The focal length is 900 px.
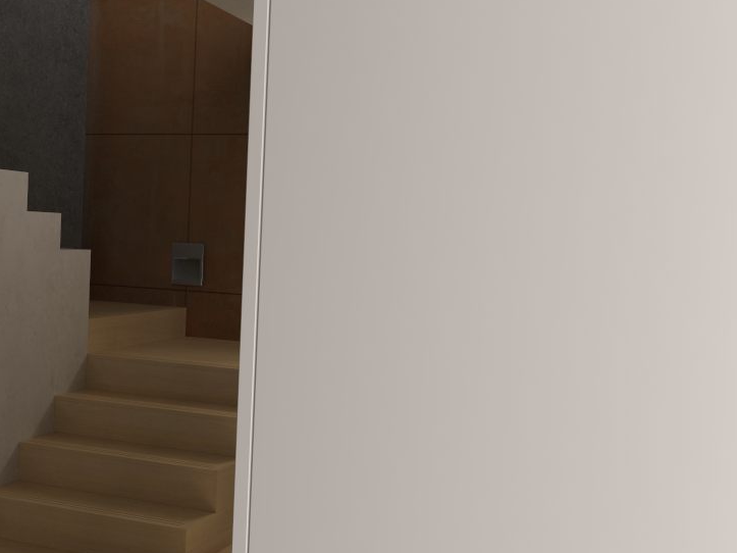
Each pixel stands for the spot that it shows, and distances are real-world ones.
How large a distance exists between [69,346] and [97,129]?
183cm

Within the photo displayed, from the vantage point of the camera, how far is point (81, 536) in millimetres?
3809

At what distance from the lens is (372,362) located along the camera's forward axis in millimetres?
990

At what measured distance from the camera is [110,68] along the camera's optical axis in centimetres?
573

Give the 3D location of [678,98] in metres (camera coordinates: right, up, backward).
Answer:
(0.30, 0.17, -0.88)

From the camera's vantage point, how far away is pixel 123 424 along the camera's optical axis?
170 inches

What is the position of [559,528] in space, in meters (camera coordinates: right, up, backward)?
(0.19, -0.25, -0.93)

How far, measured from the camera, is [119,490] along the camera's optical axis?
4035 millimetres

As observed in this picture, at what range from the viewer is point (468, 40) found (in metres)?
0.94

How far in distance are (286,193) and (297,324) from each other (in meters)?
0.15

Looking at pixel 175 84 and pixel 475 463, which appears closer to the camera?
pixel 475 463

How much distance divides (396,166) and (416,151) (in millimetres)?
28

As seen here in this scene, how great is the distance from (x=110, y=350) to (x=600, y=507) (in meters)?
4.23

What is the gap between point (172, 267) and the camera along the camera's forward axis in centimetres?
561

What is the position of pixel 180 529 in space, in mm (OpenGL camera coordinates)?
(-757, -1017, -3651)

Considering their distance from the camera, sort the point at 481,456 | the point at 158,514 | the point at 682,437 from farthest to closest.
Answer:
1. the point at 158,514
2. the point at 481,456
3. the point at 682,437

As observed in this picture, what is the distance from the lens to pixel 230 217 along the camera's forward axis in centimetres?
549

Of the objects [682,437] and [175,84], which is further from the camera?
[175,84]

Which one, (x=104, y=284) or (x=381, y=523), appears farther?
(x=104, y=284)

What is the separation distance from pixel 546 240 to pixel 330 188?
243 mm

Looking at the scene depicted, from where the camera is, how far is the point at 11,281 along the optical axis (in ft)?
13.4

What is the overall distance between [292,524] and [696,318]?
489mm

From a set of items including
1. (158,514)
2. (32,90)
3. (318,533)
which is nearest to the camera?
(318,533)
